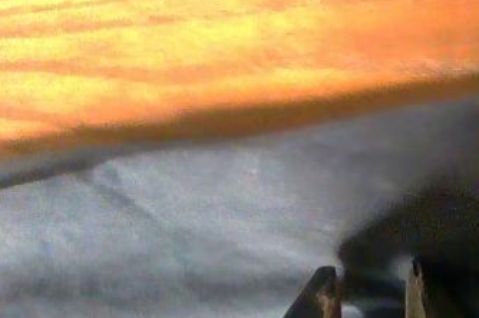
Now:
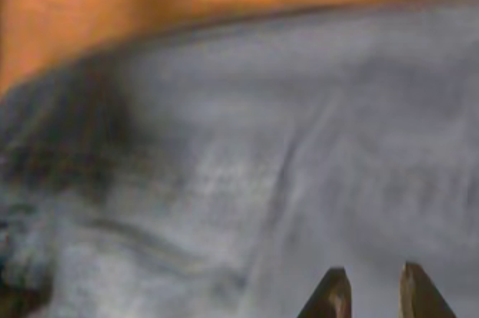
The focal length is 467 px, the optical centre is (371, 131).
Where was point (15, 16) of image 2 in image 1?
out of view
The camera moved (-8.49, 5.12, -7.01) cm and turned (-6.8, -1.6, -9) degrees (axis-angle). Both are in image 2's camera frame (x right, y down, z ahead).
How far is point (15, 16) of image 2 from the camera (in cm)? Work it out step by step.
Same point in image 1: out of view, so can't triangulate
Depth ~ 36.3 cm
